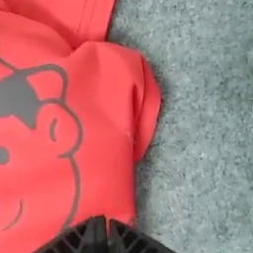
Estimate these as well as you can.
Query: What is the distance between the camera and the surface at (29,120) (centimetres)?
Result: Roughly 21 centimetres.
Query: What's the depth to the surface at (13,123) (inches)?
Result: Roughly 8 inches.
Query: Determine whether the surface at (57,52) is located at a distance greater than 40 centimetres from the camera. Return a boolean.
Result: False
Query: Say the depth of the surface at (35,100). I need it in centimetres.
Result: Roughly 21 centimetres.
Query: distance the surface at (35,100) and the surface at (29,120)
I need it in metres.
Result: Roughly 0.01 metres.
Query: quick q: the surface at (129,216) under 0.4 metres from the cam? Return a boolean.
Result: True
